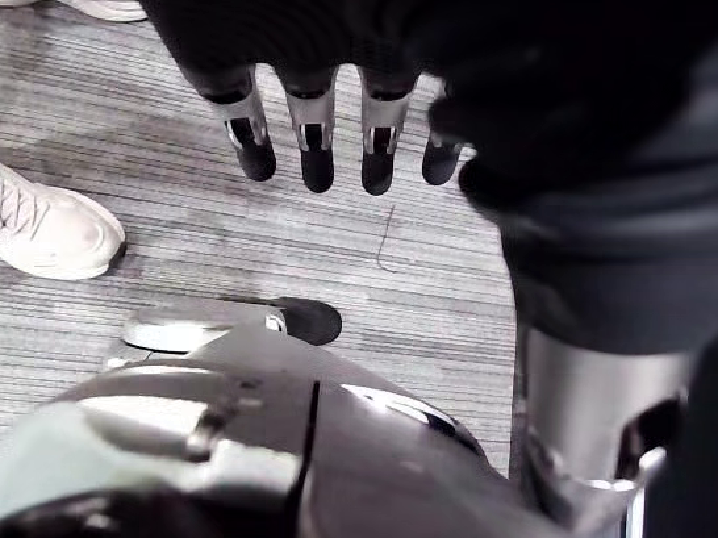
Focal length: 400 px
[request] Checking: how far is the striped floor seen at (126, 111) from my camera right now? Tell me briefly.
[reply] Depth: 55.4 cm.
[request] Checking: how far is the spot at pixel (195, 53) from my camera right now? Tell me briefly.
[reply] Depth: 9.0 cm.
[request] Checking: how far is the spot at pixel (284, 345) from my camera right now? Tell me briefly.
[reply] Depth: 21.8 cm.
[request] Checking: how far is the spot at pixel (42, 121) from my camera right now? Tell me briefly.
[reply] Depth: 52.8 cm.
